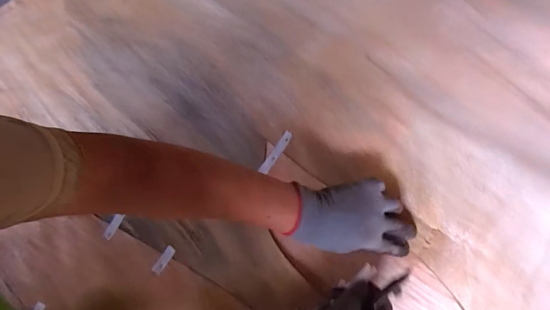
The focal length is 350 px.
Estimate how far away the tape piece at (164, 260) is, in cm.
47.3
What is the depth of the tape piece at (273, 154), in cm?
51.2
